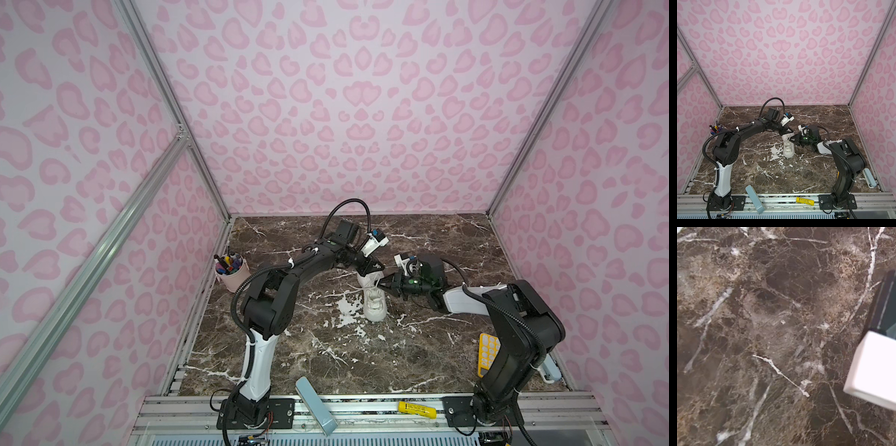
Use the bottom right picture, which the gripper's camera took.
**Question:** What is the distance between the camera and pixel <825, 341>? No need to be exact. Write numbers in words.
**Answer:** twenty-five centimetres

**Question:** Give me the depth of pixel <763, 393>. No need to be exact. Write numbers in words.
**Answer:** twenty-two centimetres

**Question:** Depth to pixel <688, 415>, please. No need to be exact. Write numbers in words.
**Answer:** twenty centimetres

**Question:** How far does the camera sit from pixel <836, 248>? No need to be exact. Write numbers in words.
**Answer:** thirty-one centimetres

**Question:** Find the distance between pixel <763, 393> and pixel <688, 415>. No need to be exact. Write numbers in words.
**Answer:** five centimetres

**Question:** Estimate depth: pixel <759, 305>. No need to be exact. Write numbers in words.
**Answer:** twenty-six centimetres

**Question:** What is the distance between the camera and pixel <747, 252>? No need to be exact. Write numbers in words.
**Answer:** twenty-nine centimetres

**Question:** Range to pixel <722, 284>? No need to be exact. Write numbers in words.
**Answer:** twenty-seven centimetres

